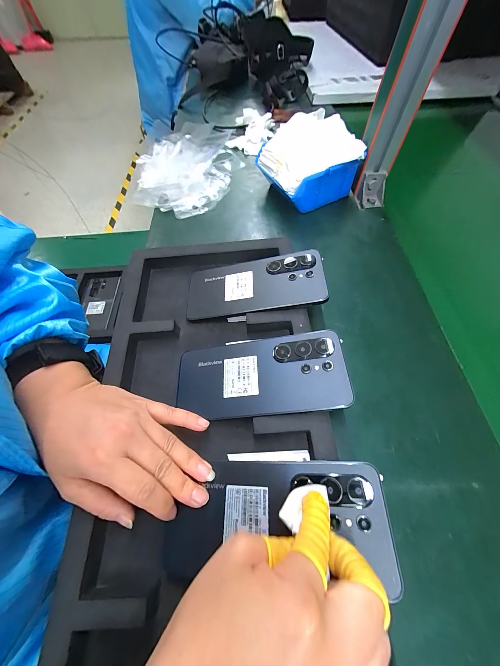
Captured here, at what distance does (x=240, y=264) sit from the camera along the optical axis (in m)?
0.314

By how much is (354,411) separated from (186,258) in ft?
0.912

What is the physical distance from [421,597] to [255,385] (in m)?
0.202

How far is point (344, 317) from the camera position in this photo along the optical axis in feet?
1.012

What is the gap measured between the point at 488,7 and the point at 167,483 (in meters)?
1.143

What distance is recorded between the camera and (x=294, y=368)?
234 millimetres

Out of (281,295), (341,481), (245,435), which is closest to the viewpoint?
(341,481)

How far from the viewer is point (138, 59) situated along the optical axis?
118.3 centimetres

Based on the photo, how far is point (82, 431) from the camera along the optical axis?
0.183 metres

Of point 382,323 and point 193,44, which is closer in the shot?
point 382,323

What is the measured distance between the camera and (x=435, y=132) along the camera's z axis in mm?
691

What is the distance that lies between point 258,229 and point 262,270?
138mm

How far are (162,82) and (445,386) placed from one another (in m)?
1.677

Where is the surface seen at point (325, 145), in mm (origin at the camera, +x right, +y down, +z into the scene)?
(117, -287, 370)

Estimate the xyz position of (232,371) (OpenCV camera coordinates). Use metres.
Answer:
(-0.018, 0.040, 0.248)

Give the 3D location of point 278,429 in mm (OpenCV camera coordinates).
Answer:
(26, 87, 218)

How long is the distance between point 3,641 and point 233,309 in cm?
29.4

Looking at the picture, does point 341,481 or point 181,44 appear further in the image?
point 181,44

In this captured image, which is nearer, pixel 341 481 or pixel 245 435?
pixel 341 481

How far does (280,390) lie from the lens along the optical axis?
22.8 centimetres

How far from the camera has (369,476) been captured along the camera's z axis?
0.182m

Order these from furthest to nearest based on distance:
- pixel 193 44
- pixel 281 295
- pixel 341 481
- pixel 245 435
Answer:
1. pixel 193 44
2. pixel 281 295
3. pixel 245 435
4. pixel 341 481

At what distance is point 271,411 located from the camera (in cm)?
22.1
